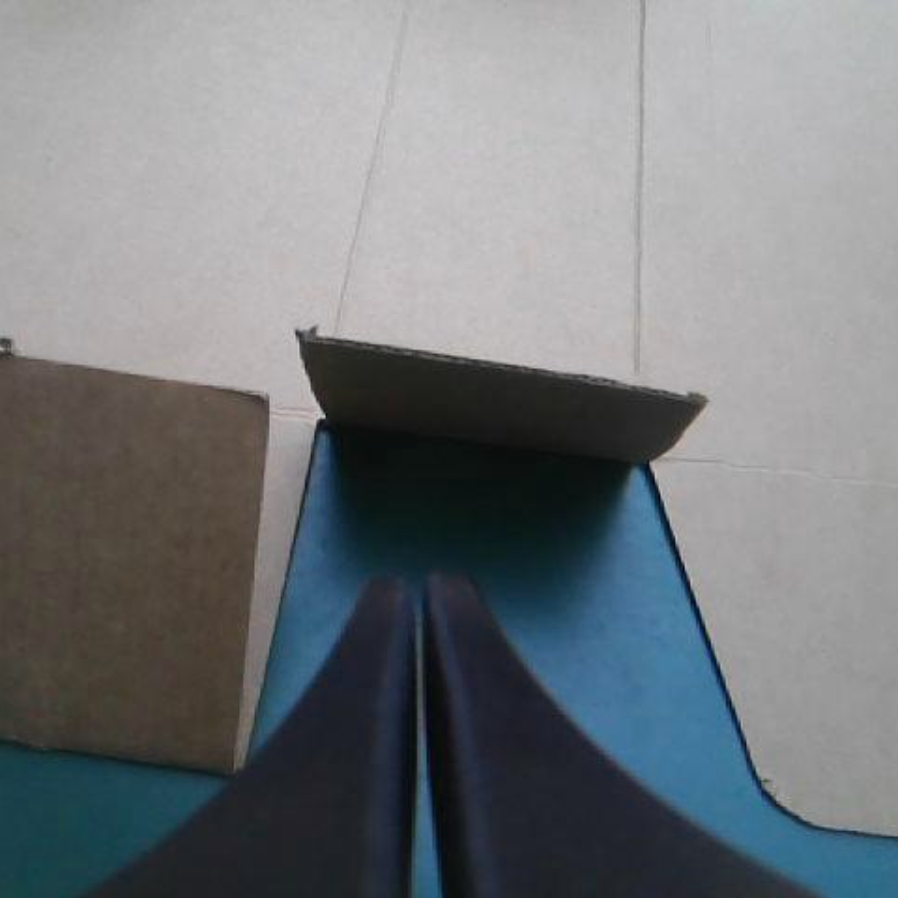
end effector lateral offset to the box located at (567, 169): Right: 6cm
the box located at (567, 169) offset from the jaw tips along pointing direction: 25cm
